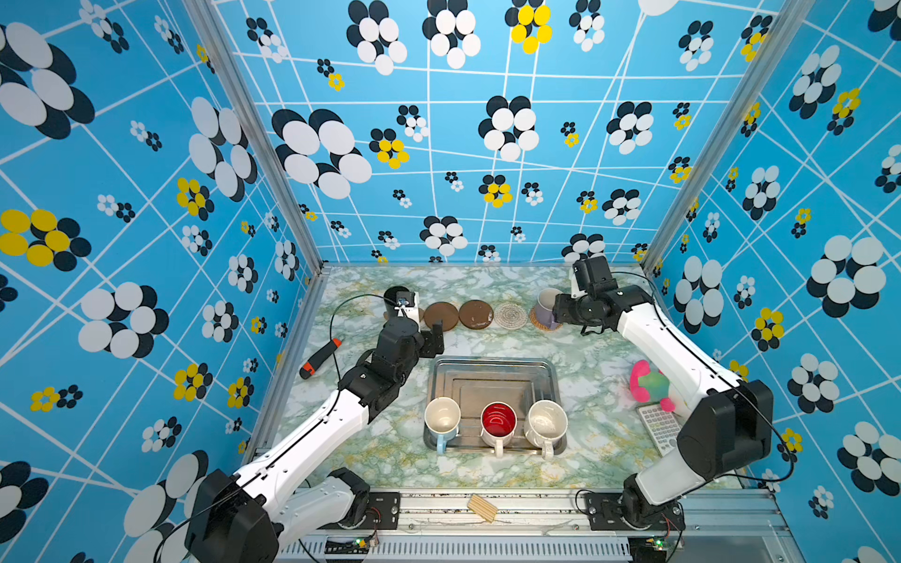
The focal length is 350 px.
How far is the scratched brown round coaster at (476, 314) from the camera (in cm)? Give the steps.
Physical span ≈ 10.7 cm
Edge pixels: (459, 314), (493, 314)
Span in the image = 493 − 459 = 34 px
Distance = focal length × physical span / span in the image = 350 × 10.7 / 34 = 110.1 cm
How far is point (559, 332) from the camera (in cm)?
105.2
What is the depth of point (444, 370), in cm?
97.2
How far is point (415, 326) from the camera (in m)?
0.61
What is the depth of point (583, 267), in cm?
68.5
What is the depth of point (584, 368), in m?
0.97
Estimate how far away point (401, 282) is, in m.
1.18
